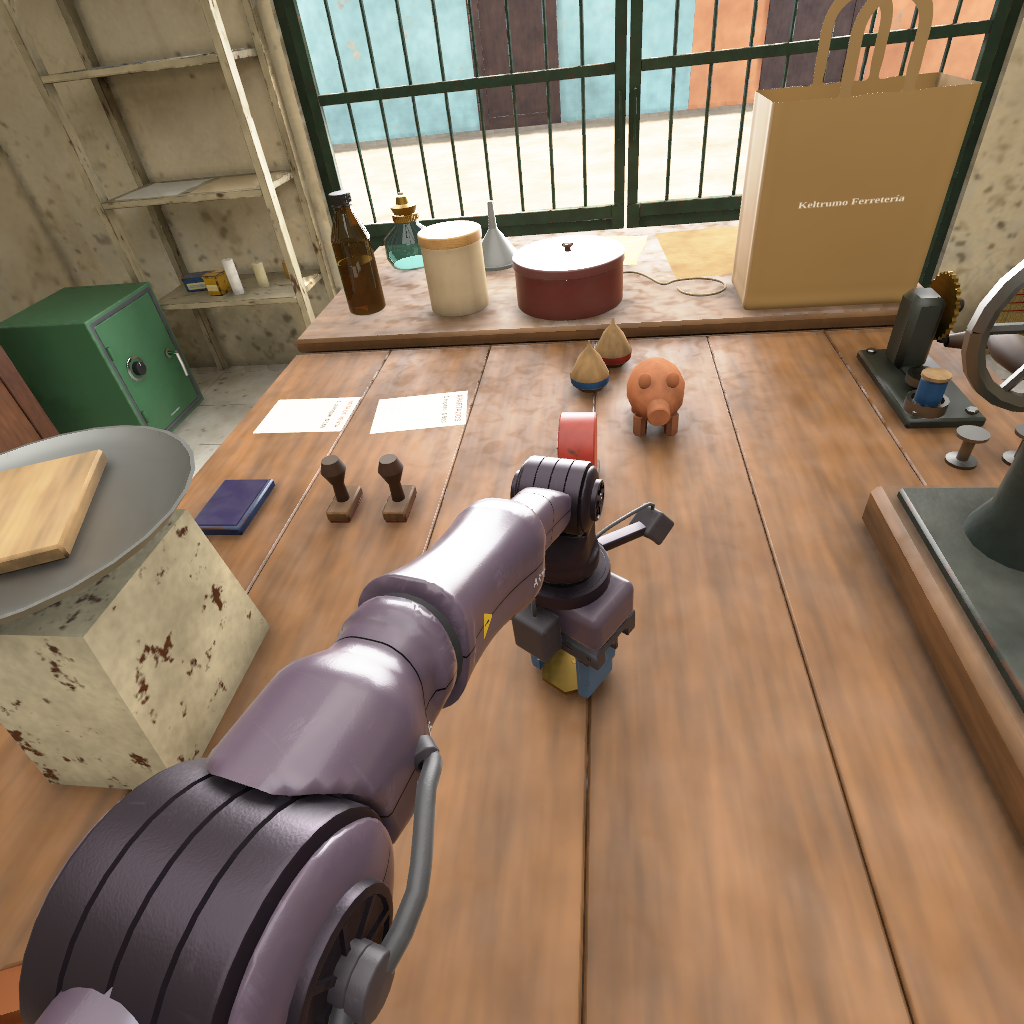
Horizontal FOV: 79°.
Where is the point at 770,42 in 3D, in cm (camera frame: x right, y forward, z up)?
(312.7, 743.0, 567.9)

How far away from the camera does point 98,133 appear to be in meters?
2.508

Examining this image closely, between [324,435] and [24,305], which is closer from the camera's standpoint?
[324,435]

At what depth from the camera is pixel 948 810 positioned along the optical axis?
1.391ft

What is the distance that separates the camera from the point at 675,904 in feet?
1.302

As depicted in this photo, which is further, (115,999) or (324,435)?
(324,435)

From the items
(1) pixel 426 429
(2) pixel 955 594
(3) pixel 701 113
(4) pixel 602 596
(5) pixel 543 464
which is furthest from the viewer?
(3) pixel 701 113

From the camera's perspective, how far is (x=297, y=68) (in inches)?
91.01

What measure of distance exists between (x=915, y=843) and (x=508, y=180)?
639.4 cm

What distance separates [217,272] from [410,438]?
2.226 m

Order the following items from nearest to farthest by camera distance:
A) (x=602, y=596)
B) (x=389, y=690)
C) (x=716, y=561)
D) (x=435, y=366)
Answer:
(x=389, y=690)
(x=602, y=596)
(x=716, y=561)
(x=435, y=366)

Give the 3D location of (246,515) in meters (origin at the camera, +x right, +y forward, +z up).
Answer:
(-0.323, 0.747, -0.004)

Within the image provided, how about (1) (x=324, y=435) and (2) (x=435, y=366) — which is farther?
(2) (x=435, y=366)

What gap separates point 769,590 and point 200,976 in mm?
560

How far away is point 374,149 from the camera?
8.057 meters

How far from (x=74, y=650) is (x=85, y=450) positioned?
7.06 inches

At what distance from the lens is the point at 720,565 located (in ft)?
2.041

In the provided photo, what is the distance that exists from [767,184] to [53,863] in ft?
3.734

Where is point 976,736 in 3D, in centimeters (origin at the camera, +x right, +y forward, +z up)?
(33.7, 44.5, -16.3)

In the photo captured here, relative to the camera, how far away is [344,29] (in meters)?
7.877

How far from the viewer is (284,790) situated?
157 millimetres

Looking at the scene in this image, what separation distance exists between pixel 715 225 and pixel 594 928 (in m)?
1.441

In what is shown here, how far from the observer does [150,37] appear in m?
2.276
